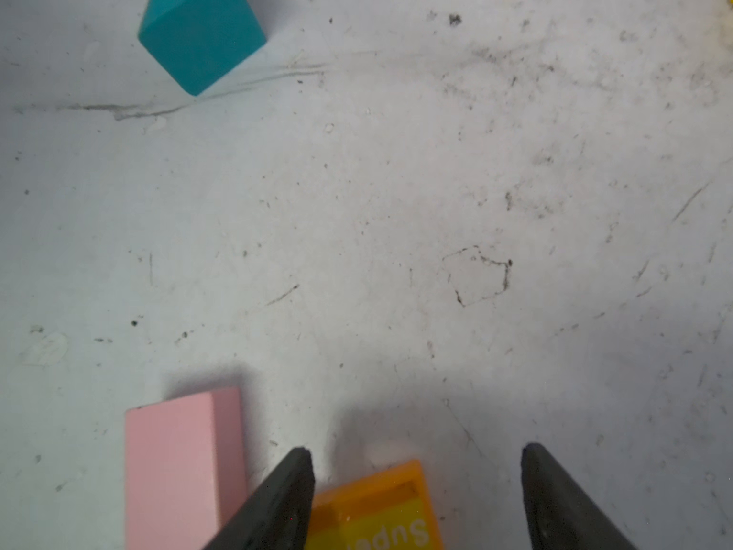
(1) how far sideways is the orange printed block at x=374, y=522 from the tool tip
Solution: Estimate: 1.0 cm to the left.
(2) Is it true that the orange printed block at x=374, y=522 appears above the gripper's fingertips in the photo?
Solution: No.
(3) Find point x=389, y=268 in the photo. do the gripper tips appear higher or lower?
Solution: The gripper tips are lower in the photo.
